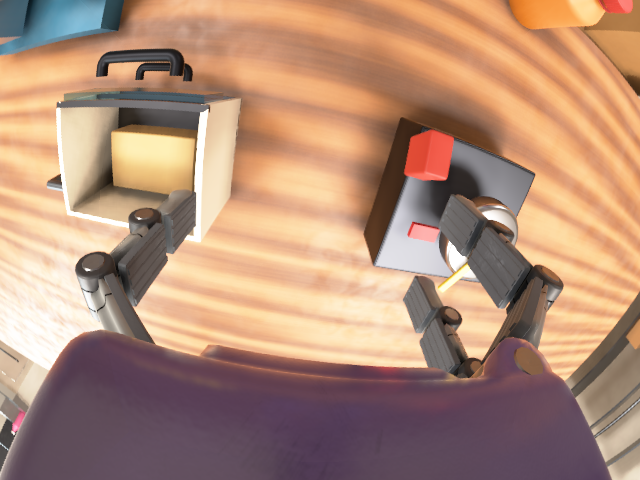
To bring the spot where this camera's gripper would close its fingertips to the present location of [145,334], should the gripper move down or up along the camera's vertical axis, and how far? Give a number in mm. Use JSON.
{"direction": "down", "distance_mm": 29}

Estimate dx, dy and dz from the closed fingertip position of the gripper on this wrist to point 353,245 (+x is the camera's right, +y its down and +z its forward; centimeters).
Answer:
(3.9, 1.1, 16.3)

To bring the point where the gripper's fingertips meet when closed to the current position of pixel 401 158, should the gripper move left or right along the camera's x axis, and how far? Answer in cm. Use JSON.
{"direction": "right", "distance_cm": 7.0}

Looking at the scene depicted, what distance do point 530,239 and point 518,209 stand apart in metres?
0.14

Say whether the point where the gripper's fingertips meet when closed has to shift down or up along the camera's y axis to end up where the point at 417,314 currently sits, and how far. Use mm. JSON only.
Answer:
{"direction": "down", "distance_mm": 47}

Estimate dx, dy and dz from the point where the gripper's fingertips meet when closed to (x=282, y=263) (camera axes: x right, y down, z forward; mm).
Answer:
(-41, 32, 174)

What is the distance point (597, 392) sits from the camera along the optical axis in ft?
5.63

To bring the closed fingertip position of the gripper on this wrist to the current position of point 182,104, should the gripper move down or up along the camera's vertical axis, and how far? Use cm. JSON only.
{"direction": "up", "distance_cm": 8.0}

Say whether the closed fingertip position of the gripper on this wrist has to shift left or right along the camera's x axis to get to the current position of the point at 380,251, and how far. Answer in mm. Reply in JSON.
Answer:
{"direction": "right", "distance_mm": 55}

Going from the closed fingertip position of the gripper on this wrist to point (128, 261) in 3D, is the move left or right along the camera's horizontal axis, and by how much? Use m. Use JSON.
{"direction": "left", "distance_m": 0.062}

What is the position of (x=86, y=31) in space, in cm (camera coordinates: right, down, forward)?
(-22.4, -20.0, 15.0)

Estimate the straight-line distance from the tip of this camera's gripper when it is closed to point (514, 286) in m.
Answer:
0.10

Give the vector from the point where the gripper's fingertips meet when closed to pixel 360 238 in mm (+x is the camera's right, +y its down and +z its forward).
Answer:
(46, 3, 159)

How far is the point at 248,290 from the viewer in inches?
13.43

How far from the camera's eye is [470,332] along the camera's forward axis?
40.3 cm

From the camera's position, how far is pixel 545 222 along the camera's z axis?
0.983 ft

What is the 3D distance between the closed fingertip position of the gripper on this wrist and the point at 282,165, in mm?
137

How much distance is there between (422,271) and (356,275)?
94 millimetres

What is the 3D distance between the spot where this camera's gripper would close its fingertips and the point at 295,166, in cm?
13.5

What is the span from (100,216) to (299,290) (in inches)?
9.33
